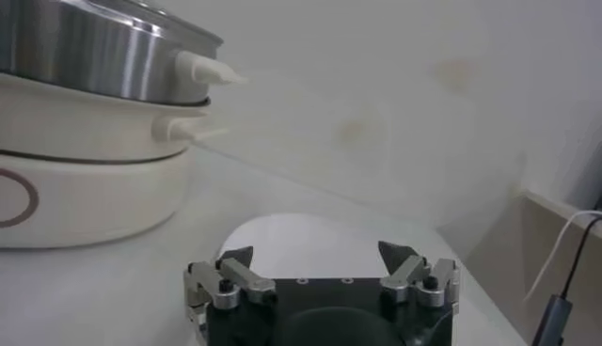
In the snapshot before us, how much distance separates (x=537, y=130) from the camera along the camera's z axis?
63.4 cm

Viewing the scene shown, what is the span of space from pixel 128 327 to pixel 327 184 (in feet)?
1.632

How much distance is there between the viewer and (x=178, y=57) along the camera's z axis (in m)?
0.272

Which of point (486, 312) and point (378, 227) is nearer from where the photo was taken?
point (486, 312)

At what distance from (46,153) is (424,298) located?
28.2cm

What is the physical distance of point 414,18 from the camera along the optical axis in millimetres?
592

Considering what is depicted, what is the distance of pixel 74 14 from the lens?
0.209 m

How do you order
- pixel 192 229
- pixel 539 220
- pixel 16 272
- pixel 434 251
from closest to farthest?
pixel 16 272
pixel 192 229
pixel 434 251
pixel 539 220

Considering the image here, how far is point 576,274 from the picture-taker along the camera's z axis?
489 mm

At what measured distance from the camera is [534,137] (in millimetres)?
638

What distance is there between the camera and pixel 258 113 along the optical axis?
65.4 centimetres

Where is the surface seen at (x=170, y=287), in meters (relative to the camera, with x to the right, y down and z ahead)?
(-0.123, 0.101, 0.287)

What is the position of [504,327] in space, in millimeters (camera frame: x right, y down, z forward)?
(267, 197, 406)

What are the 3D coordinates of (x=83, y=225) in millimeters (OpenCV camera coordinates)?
(-196, 41, 273)

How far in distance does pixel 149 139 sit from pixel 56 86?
0.262ft

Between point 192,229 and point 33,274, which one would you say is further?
point 192,229

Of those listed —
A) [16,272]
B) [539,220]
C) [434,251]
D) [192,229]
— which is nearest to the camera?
[16,272]

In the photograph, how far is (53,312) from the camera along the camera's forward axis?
0.227 meters

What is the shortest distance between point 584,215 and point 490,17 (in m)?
0.394

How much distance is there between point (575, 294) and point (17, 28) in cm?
73.9

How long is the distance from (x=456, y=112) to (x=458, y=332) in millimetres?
437

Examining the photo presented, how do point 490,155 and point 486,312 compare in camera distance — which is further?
point 490,155

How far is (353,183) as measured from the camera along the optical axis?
68.2 centimetres
